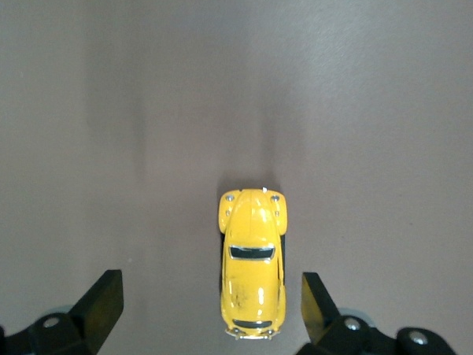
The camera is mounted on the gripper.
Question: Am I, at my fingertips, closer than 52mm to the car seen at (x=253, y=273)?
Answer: Yes

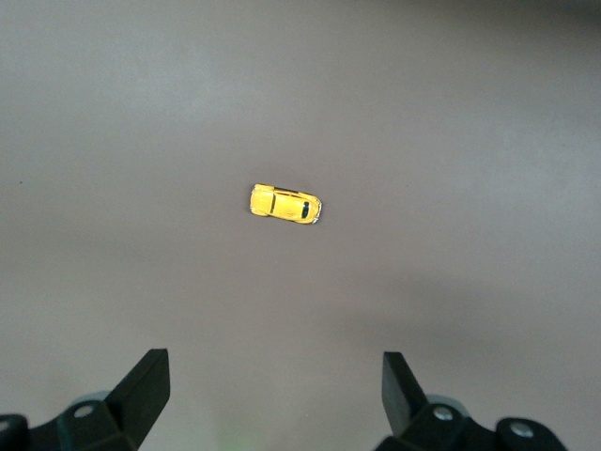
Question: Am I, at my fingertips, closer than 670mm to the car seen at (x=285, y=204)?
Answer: Yes

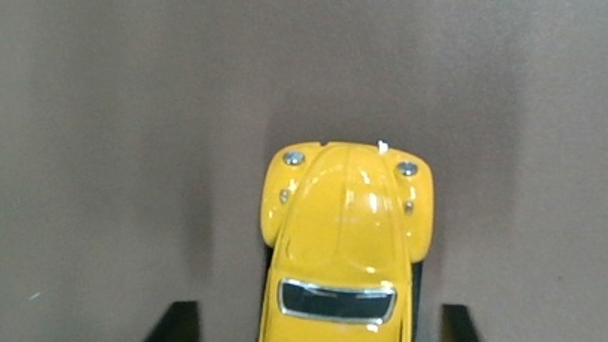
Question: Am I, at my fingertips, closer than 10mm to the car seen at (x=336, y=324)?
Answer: No

